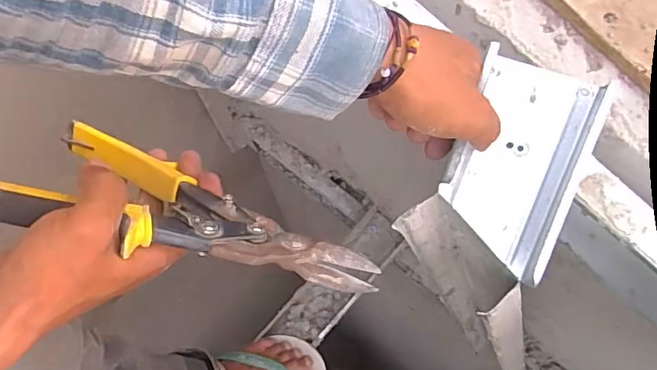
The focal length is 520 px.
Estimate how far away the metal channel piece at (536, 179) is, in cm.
36.0
